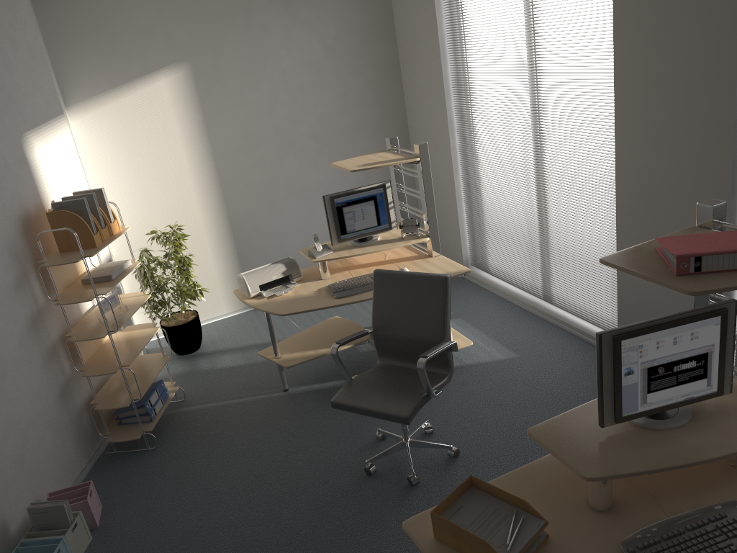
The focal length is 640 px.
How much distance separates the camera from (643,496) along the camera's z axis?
7.24ft

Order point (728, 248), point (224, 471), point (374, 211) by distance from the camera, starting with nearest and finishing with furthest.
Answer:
point (728, 248) → point (224, 471) → point (374, 211)

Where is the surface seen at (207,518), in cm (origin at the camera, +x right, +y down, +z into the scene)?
(-89, 134, 354)

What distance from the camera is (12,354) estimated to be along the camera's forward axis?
3589 mm

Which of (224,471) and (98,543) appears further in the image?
(224,471)

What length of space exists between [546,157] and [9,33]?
363cm

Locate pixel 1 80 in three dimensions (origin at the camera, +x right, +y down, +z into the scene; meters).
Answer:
(-2.18, -1.17, 3.79)

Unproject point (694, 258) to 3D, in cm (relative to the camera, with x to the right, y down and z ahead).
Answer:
(104, -6, 204)

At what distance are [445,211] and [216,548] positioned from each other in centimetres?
382

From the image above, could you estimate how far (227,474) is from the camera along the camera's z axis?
3873 millimetres

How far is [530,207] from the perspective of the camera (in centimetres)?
498

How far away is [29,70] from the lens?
4086 mm

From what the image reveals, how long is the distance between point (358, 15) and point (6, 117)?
128 inches

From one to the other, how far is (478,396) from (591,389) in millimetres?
715

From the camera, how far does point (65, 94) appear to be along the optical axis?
5.10m

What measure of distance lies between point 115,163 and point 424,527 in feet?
14.2

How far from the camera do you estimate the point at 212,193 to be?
228 inches

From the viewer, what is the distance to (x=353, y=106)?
20.0ft

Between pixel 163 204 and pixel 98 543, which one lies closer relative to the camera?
pixel 98 543

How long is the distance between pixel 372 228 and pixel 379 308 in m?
1.12

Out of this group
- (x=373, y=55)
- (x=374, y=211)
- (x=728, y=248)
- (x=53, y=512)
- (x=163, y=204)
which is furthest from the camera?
(x=373, y=55)

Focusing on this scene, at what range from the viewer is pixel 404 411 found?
3.25 m

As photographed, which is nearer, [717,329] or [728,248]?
[728,248]
